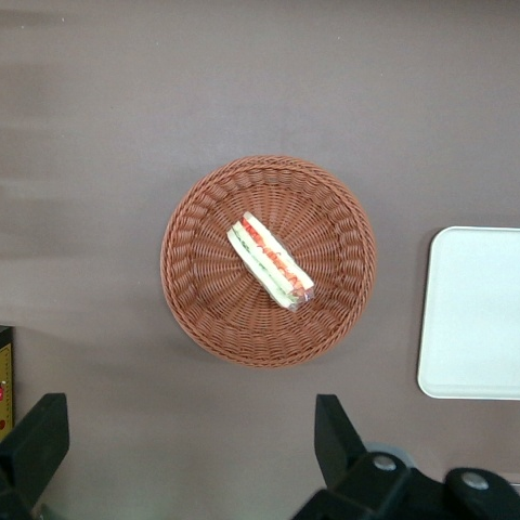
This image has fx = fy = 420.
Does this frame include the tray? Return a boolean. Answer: True
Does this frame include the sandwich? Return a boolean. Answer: True
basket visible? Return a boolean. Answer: True
